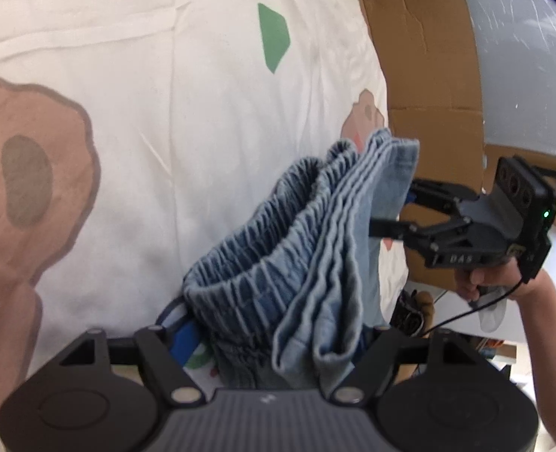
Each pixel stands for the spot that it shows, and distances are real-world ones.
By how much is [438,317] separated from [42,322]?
870 mm

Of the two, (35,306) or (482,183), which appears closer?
(35,306)

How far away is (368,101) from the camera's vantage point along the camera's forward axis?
33.8 centimetres

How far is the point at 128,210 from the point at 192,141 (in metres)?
0.047

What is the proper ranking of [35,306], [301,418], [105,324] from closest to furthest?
[301,418], [35,306], [105,324]

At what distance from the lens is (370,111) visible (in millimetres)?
348

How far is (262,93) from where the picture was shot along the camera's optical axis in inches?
6.55

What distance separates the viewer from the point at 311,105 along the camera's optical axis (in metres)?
0.219

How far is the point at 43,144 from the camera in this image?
0.070 m

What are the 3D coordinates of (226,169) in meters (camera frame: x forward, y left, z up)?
(0.151, 0.028, 0.032)

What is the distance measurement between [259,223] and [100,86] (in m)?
0.116

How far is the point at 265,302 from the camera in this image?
0.121m

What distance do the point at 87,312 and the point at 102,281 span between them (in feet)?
0.050

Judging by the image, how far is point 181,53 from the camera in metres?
0.113

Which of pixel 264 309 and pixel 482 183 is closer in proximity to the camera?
pixel 264 309

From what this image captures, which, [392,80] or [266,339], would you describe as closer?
[266,339]

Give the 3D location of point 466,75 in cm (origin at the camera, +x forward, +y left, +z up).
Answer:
(38.9, -36.8, 30.3)

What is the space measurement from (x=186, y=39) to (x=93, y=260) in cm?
11.4

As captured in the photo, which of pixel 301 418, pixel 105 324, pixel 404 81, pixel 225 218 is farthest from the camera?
pixel 404 81

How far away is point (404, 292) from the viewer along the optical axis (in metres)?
0.639

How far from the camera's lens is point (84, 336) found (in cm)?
7.9

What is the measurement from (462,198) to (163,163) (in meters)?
0.282

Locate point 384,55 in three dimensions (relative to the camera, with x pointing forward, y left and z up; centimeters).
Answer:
(45.4, -21.7, 35.0)
